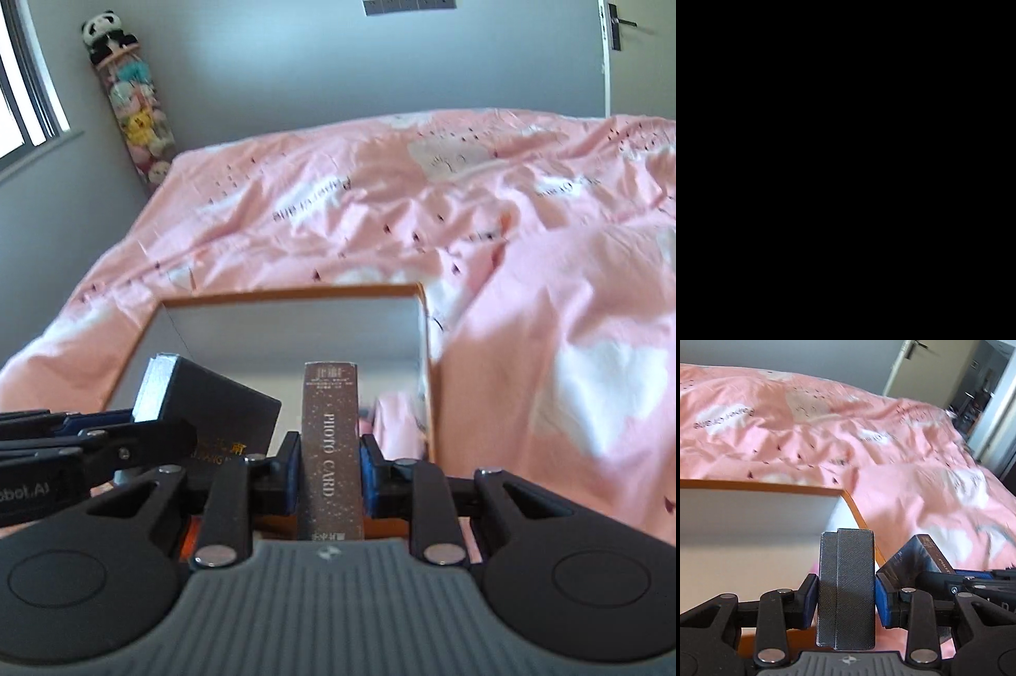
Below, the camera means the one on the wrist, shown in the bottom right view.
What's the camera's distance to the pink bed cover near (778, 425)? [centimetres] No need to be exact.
Depth: 69 centimetres.
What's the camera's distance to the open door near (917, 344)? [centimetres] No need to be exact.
Depth: 181 centimetres.
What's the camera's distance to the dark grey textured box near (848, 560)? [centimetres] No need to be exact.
Depth: 15 centimetres.
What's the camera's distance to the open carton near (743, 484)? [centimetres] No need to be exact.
Depth: 34 centimetres.
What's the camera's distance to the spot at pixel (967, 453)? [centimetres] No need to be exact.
Depth: 110 centimetres.
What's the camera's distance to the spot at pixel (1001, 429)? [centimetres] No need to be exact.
Depth: 192 centimetres.
